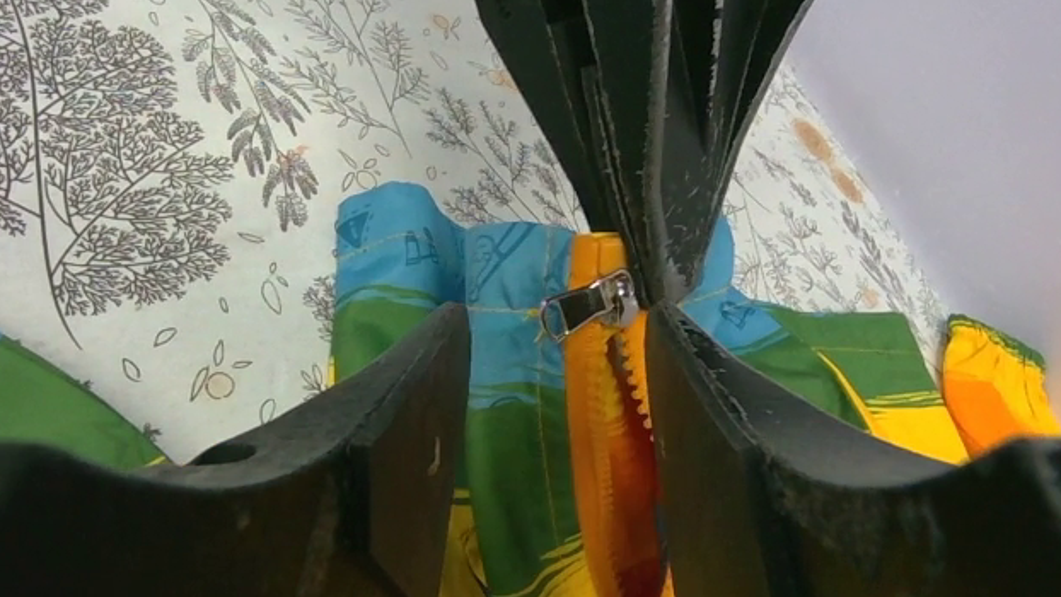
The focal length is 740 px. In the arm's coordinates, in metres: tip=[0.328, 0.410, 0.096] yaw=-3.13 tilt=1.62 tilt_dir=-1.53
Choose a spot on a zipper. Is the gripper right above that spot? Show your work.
Zipper: at (613, 451)
Going straight down, the gripper lands at: (378, 478)
Error right in the image ≈ 0.026 m
Error up in the image ≈ -0.014 m (measured parallel to the ground, though from here the point appears above the landing spot)
Image right, in the arm's axes = (cos(yaw), sin(yaw)) = (cos(-3.13), sin(-3.13)) = (-1.000, -0.012)
Image up, in the arm's axes = (-sin(yaw), cos(yaw)) = (0.012, -1.000)
Move = error right × image right + error up × image up = 0.026 × (-1.000, -0.012) + (-0.014) × (0.012, -1.000) = (-0.026, 0.014) m
Target = tip + move = (0.328, 0.410) + (-0.026, 0.014) = (0.302, 0.424) m
Length of the move = √((-0.026)² + 0.014²) = 0.030 m
Lined up (within 0.02 m)? 0.030 ≥ 0.02, so no
